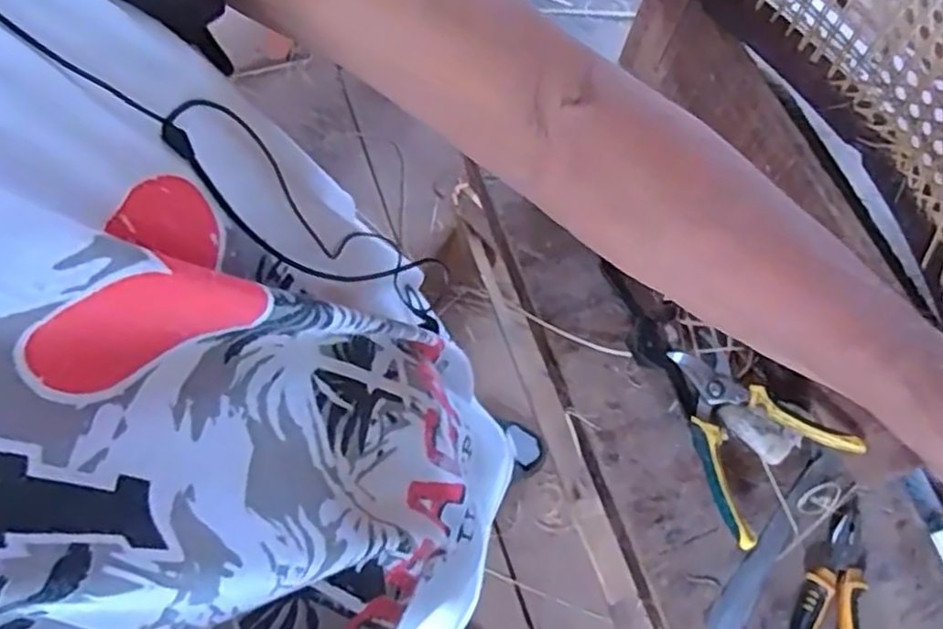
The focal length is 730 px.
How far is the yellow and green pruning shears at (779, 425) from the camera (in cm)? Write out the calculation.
Opposite edges: (700, 327), (747, 551)
Physical size parallel to the image plane ≈ 20.7 cm
Size in the image = √((747 − 700)² + (551 − 327)²) = 229 px
Distance = focal length × physical size / size in the image = 730 × 20.7 / 229 = 66.0 cm
